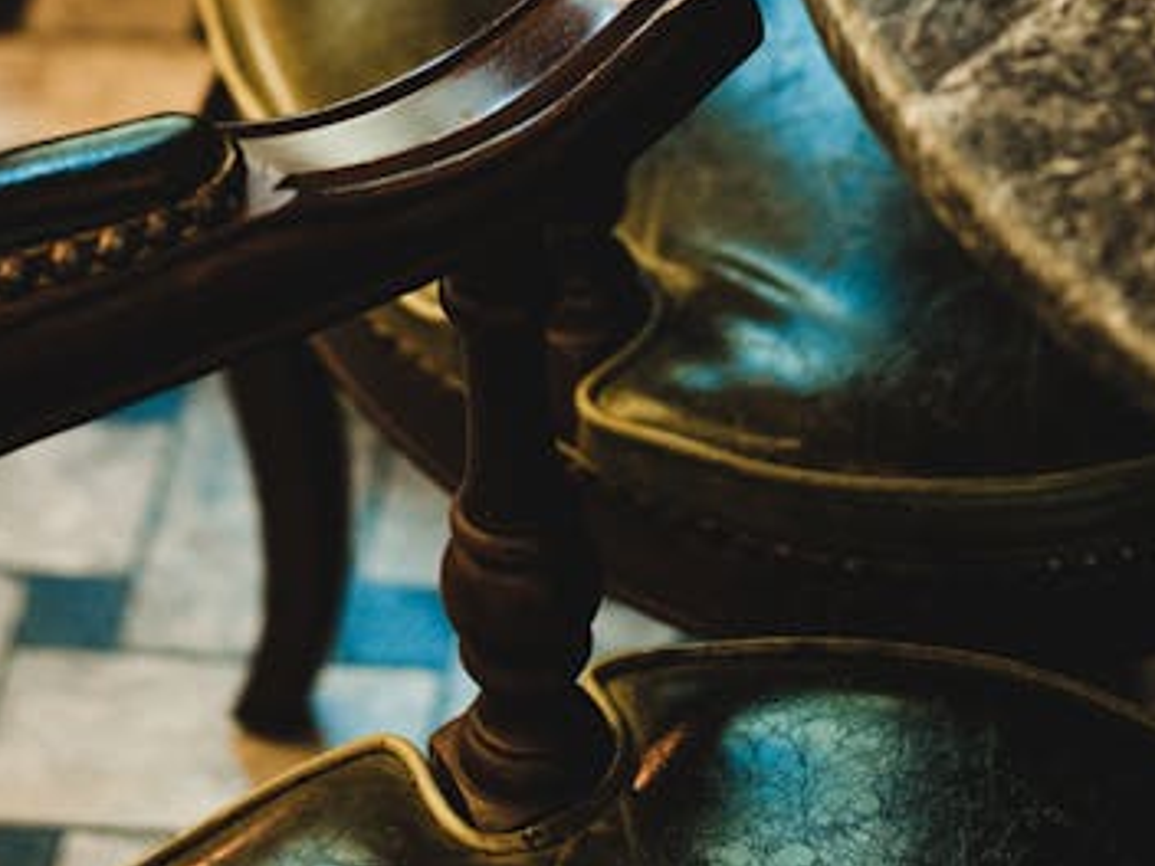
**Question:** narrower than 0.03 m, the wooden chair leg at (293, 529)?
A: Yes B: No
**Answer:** B

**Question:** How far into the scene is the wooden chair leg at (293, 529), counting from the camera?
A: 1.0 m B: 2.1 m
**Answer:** B

